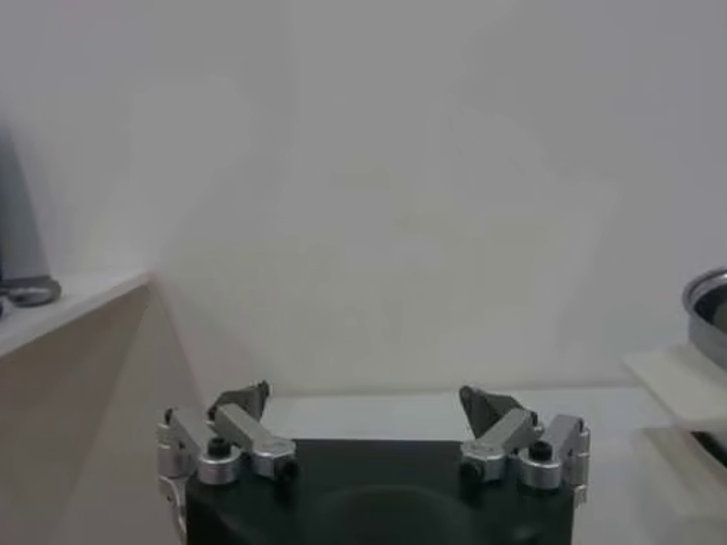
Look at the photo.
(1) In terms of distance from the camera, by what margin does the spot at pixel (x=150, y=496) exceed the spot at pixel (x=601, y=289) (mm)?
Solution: 185 millimeters
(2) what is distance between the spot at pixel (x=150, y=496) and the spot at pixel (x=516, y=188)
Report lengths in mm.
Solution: 755 millimeters
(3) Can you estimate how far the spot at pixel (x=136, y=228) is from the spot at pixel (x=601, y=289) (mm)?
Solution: 638 millimeters
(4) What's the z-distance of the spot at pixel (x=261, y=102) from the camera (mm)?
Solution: 637 millimeters
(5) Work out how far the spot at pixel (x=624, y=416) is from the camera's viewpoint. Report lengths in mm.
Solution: 562 millimeters
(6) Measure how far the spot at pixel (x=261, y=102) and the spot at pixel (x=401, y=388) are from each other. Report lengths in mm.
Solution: 429 millimeters
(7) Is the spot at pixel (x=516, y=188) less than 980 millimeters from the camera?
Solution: yes
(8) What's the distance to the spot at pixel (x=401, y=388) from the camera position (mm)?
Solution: 681 millimeters
